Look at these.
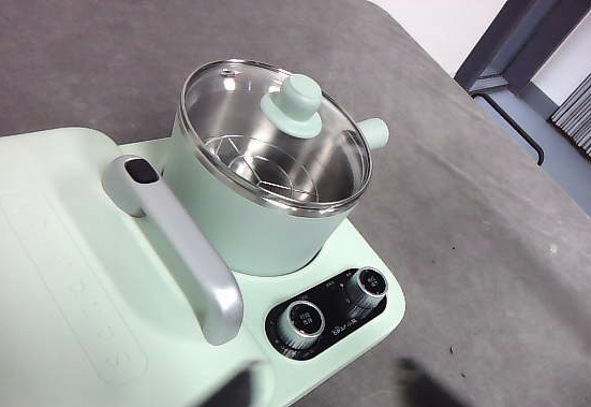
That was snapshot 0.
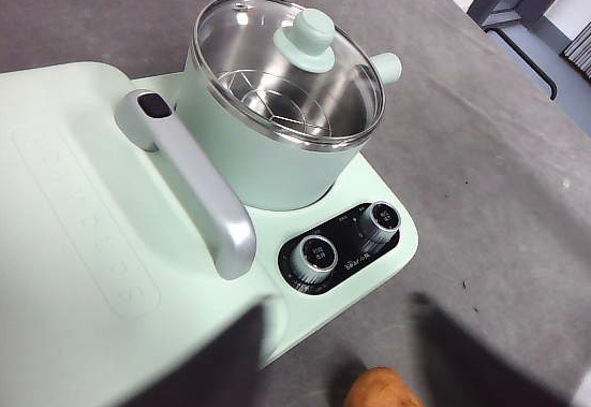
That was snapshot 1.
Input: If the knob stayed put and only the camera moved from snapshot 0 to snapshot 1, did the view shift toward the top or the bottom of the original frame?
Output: The bottom
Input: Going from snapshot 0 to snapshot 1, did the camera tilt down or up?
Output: Down
